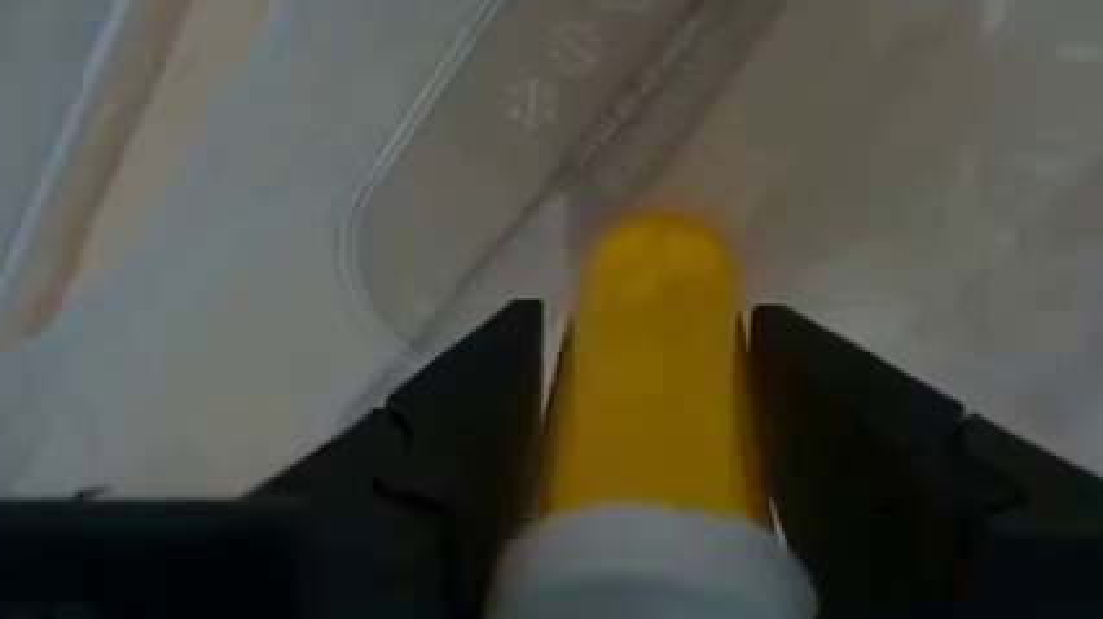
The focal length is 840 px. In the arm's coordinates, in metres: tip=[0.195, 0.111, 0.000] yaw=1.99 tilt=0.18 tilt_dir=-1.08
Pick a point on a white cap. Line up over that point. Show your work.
White cap: pixel (653, 581)
Spot straight below the gripper: (672, 303)
Error right in the picture ~ 0.005 m, ignoring height (the point only appears left of the landing spot because of the viewpoint)
Error up in the picture ~ 0.018 m, ignoring height (the point only appears below the landing spot because of the viewpoint)
Picture right, in the arm's axes = (cos(yaw), sin(yaw)) = (cos(1.99), sin(1.99)) = (-0.407, 0.913)
Picture up, in the arm's axes = (-sin(yaw), cos(yaw)) = (-0.913, -0.407)
Move = error right * picture right + error up * picture up = 0.005 * (-0.407, 0.913) + 0.018 * (-0.913, -0.407) = (-0.018, -0.003) m
Target = tip + move = (0.195, 0.111) + (-0.018, -0.003) = (0.177, 0.108) m
Distance to move = sqrt((-0.018)**2 + (-0.003)**2) = 0.018 m
Lined up before moving (within 0.02 m)? 0.018 < 0.02, so yes
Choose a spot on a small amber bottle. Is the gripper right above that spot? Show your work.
Small amber bottle: pixel (643, 366)
Spot straight below the gripper: (672, 303)
Error right in the picture ~ 0.001 m
Error up in the picture ~ 0.016 m, ignoring height (the point only appears below the landing spot because of the viewpoint)
Picture right, in the arm's axes = (cos(yaw), sin(yaw)) = (cos(1.99), sin(1.99)) = (-0.407, 0.913)
Picture up, in the arm's axes = (-sin(yaw), cos(yaw)) = (-0.913, -0.407)
Move = error right * picture right + error up * picture up = 0.001 * (-0.407, 0.913) + 0.016 * (-0.913, -0.407) = (-0.015, -0.006) m
Target = tip + move = (0.195, 0.111) + (-0.015, -0.006) = (0.180, 0.105) m
Distance to move = sqrt((-0.015)**2 + (-0.006)**2) = 0.016 m
Lined up (within 0.02 m)? 0.016 < 0.02, so yes
